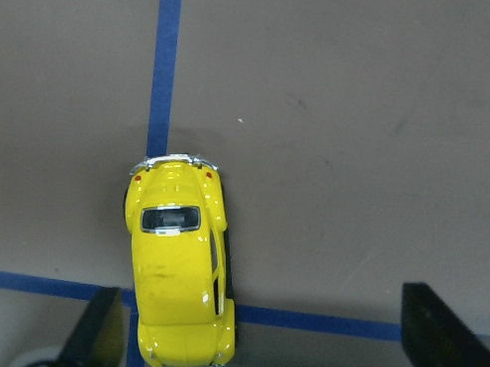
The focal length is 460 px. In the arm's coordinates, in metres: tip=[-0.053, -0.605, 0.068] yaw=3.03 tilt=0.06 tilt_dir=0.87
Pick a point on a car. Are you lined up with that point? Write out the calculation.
Car: at (173, 201)
Spot straight below the gripper: (252, 219)
Error right in the image ≈ -0.035 m
Error up in the image ≈ 0.019 m
Image right, in the arm's axes = (cos(yaw), sin(yaw)) = (cos(3.03), sin(3.03)) = (-0.994, 0.111)
Image up, in the arm's axes = (-sin(yaw), cos(yaw)) = (-0.111, -0.994)
Move = error right × image right + error up × image up = -0.035 × (-0.994, 0.111) + 0.019 × (-0.111, -0.994) = (0.033, -0.023) m
Target = tip + move = (-0.053, -0.605) + (0.033, -0.023) = (-0.020, -0.628) m
Length of the move = √(0.033² + (-0.023)²) = 0.040 m
Lined up (within 0.02 m)? 0.040 ≥ 0.02, so no
